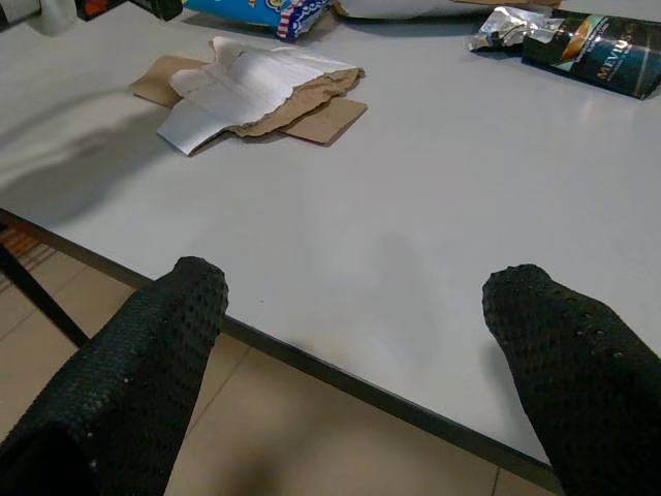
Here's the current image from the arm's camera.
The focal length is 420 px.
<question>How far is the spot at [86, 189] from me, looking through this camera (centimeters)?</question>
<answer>22.4 centimeters</answer>
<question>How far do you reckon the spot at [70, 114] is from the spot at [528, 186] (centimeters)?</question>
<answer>28.8 centimeters</answer>
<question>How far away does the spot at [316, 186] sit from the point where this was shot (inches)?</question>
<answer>8.4 inches</answer>
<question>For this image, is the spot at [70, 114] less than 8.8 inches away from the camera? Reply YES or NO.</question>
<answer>NO</answer>
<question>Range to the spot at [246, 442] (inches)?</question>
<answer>31.4 inches</answer>
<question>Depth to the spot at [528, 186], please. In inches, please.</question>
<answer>7.9 inches</answer>
